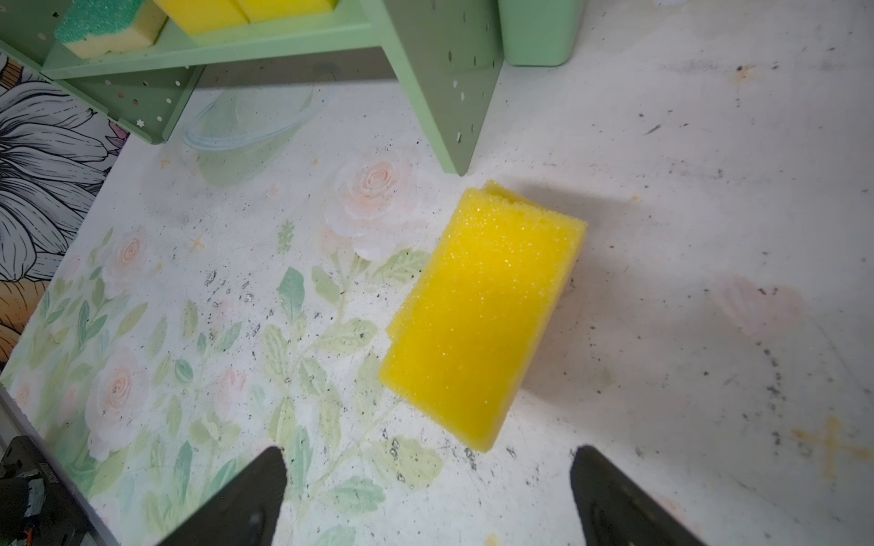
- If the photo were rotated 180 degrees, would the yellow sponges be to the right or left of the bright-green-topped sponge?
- Left.
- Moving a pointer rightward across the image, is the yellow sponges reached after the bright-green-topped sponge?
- Yes.
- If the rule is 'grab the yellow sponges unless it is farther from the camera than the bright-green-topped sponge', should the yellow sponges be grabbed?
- Yes.
